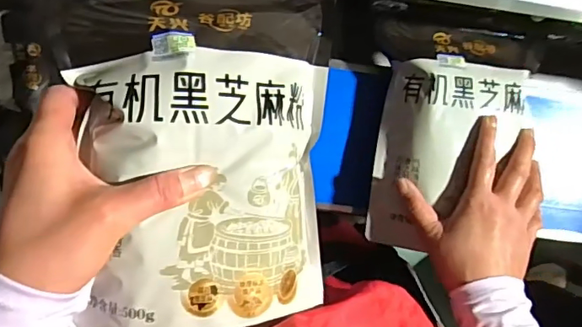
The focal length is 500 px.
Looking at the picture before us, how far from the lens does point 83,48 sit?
0.278 m

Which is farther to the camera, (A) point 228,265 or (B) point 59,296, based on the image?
(A) point 228,265

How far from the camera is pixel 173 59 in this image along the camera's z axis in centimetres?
27.0

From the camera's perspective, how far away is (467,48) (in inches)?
18.38

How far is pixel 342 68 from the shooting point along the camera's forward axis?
50.5 cm

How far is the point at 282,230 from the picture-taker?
29.5 cm

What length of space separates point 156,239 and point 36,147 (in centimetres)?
7.7

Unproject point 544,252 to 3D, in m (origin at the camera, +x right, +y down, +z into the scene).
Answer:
(0.755, 0.262, 1.531)

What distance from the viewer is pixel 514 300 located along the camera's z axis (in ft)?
1.297

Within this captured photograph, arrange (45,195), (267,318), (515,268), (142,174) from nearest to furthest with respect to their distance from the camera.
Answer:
(45,195) → (142,174) → (267,318) → (515,268)

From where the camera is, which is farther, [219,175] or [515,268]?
[515,268]

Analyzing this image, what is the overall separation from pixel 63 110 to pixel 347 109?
11.67 inches

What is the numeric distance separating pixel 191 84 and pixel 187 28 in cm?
3.5

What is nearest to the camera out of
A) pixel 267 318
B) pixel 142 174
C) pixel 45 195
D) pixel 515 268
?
pixel 45 195

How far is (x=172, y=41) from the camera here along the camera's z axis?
0.889 feet

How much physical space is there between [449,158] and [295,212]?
199mm

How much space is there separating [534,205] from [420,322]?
15.5 centimetres

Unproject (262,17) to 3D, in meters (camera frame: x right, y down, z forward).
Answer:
(-0.018, -0.090, 0.302)

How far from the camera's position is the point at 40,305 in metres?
0.237

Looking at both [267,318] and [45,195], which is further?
[267,318]

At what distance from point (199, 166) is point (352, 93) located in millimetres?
260

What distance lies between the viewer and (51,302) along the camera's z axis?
23.9cm

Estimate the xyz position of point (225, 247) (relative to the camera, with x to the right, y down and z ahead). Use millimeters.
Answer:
(-36, 46, 280)
